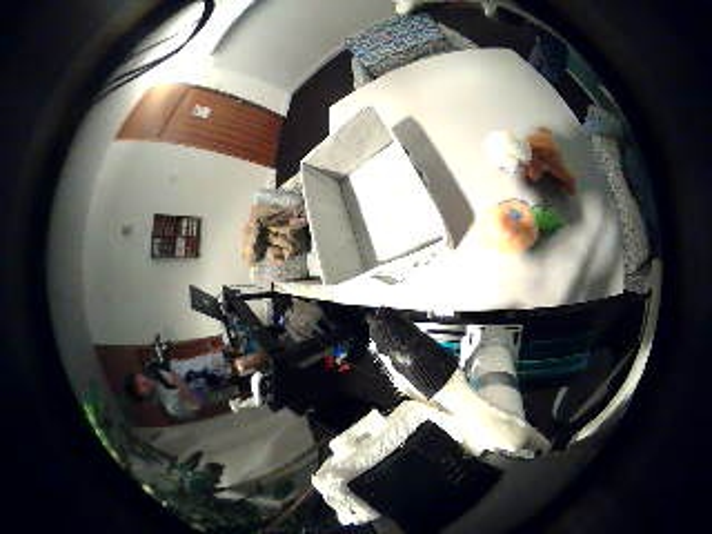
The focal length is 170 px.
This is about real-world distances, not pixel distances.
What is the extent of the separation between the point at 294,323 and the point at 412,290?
1.18 metres

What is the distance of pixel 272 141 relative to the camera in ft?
7.73

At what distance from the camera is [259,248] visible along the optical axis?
0.91 m

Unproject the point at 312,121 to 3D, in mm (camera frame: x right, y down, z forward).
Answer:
(-581, -2049, 1929)

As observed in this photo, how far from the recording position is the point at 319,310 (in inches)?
48.57

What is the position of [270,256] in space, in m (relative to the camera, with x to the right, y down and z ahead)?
(-0.501, -0.036, 0.960)

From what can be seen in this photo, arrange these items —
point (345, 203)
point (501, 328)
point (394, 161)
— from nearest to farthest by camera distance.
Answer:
point (501, 328)
point (394, 161)
point (345, 203)

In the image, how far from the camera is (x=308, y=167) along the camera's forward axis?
39.2 cm

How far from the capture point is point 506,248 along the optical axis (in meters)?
0.21

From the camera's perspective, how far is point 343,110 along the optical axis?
51.5 centimetres

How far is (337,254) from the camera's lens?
1.221 feet

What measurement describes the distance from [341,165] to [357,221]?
164 mm

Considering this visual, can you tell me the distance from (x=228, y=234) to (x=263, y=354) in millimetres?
2173

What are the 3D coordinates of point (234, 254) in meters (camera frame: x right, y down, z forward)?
(-1.760, -0.122, 2.188)

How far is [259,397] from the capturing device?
58.4 centimetres

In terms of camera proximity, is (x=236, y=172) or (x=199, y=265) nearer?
(x=199, y=265)

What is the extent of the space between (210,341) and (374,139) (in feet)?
8.60

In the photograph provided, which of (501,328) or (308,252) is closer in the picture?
(501,328)

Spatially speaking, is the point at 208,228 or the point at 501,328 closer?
the point at 501,328

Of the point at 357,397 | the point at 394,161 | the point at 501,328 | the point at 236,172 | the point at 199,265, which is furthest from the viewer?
the point at 236,172

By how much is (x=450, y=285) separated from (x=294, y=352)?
0.74m

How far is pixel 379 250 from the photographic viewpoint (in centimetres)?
41.9

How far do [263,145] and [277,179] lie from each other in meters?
0.69
